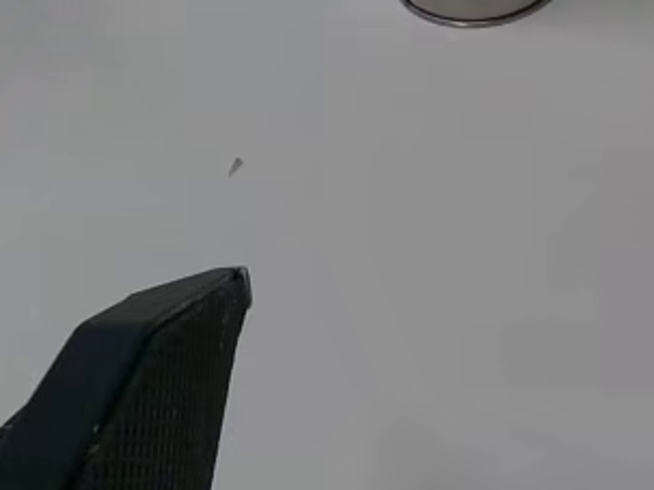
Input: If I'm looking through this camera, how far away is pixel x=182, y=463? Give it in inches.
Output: I'd estimate 3.2 in.
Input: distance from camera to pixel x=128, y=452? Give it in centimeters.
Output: Around 7.1 cm.
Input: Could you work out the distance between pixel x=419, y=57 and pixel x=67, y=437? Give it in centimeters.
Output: About 20.3 cm, straight-line.
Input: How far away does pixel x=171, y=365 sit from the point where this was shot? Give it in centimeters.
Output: It's roughly 8.0 cm from the lens.
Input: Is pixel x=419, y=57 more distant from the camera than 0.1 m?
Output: yep
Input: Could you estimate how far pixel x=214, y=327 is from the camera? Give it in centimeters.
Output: 9.4 cm from the camera.
